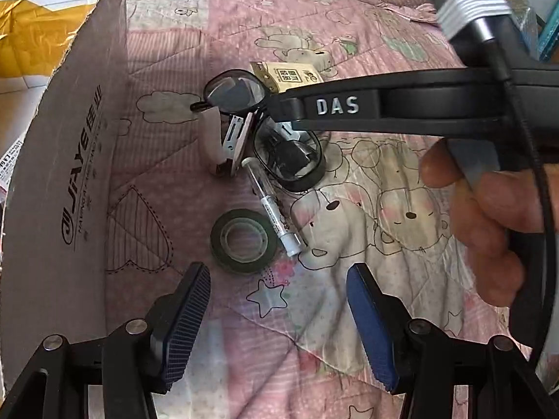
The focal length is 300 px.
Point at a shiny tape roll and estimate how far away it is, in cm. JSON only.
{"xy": [244, 241], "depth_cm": 21.1}
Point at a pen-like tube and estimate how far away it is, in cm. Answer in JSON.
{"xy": [276, 214], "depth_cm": 21.6}
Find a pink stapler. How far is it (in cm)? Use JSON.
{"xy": [225, 143], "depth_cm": 23.4}
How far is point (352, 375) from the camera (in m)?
0.179
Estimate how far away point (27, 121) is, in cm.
21.2
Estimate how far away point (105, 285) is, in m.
0.172
